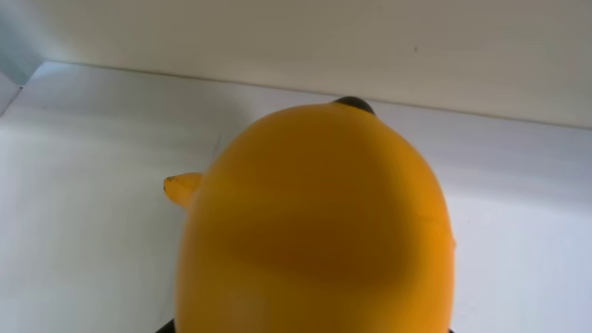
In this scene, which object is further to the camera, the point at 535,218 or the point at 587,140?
the point at 587,140

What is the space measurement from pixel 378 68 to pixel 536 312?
6.02 inches

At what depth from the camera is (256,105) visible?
0.703ft

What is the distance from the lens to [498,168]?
0.193 metres

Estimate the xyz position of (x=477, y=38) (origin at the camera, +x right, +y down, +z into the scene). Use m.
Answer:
(0.096, -0.068, 0.167)

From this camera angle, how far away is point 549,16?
0.499 ft

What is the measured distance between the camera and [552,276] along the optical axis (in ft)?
0.538

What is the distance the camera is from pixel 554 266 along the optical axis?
0.166 meters

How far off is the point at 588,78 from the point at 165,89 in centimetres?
26.0

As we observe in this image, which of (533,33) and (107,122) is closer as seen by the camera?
(533,33)

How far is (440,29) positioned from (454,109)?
0.066 meters

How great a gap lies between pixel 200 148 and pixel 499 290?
0.604 ft

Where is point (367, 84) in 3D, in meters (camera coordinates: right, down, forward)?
(0.047, -0.054, 0.207)

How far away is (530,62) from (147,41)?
0.230 metres

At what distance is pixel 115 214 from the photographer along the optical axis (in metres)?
0.177

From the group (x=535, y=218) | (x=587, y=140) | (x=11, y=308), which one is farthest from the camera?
(x=587, y=140)

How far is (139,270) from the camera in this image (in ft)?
0.532

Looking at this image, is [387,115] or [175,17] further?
[387,115]

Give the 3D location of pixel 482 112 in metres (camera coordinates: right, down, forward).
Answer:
(0.124, -0.036, 0.212)

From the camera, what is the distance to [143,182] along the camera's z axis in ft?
0.612

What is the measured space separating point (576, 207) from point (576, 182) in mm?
17

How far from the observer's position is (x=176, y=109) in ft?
0.698

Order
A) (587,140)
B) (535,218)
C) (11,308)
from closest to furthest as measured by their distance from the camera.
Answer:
(11,308) → (535,218) → (587,140)
